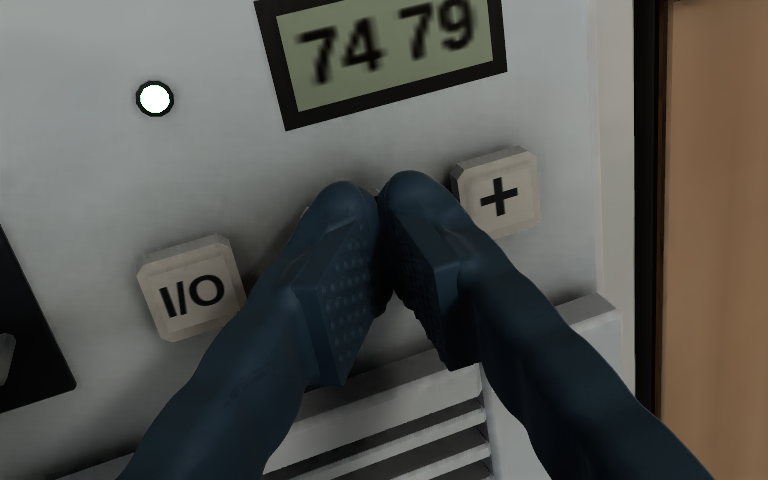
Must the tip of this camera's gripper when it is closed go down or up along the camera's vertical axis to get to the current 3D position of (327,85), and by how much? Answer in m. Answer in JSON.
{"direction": "up", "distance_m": 0.034}

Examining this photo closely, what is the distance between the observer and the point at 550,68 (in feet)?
0.605

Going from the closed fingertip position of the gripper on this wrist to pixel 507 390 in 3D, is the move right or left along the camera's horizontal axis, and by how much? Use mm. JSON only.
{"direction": "right", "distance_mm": 21}

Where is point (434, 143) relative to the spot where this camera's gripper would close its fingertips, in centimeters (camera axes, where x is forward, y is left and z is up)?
(0.6, -1.3, 2.3)

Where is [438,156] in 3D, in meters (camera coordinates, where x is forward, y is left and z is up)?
(0.185, -0.014, 0.022)

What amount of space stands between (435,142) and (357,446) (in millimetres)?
86

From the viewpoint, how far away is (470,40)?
17.3cm

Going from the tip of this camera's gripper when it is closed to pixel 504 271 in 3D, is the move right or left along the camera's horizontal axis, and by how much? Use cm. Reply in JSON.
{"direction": "right", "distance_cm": 2.2}

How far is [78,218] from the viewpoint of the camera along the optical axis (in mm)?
163

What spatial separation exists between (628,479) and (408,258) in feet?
0.249

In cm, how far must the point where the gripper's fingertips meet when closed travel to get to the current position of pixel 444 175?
2.4

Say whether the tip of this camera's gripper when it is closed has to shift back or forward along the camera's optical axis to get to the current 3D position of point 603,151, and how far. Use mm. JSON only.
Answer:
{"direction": "forward", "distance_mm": 134}

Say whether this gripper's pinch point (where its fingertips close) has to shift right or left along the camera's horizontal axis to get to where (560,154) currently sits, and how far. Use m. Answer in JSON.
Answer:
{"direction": "right", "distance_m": 0.048}

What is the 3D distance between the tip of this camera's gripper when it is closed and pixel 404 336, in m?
0.041

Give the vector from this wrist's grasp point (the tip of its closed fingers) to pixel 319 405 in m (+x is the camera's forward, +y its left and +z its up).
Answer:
(0.012, 0.017, -0.045)

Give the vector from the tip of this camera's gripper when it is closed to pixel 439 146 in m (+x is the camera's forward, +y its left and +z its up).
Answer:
(0.007, -0.014, 0.022)

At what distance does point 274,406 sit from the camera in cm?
12.8

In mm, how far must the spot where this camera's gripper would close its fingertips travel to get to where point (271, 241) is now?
29

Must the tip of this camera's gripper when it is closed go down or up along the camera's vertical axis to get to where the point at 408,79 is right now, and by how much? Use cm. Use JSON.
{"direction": "up", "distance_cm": 3.7}

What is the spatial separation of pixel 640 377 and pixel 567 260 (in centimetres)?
21.3
